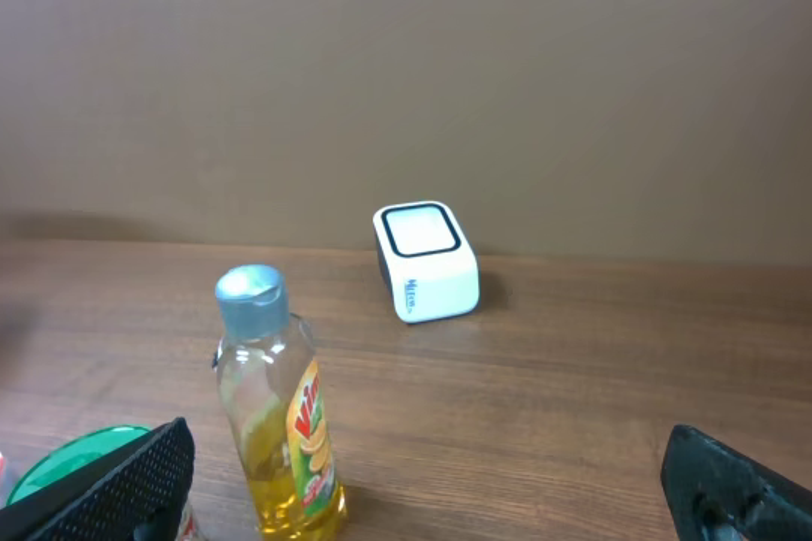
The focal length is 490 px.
**Question:** With a depth crop keeping only points farther than some threshold, which of the white barcode scanner or the bottle located at [268, 368] could be kept while the other is removed?
**Answer:** The white barcode scanner.

**Question:** Wedging a spacer between the bottle located at [268, 368] and the white barcode scanner, should it be placed just right or left of the white barcode scanner in the image?
**Answer:** Left.

**Question:** Does the bottle located at [268, 368] fall short of being as close to the camera as the white barcode scanner?
**Answer:** No.

**Question:** What sign is the bottle located at [268, 368]'s horizontal offset from centre if leftward counts as positive, negative or positive?
**Answer:** Positive.

**Question:** Scanning the photo from top to bottom, do you reach the white barcode scanner before the bottle located at [268, 368]?
**Answer:** Yes.

**Question:** Treating the image as a 2D array with row 0 at the bottom, is the bottle located at [268, 368] in a higher-numbered row than the white barcode scanner?
**Answer:** No.

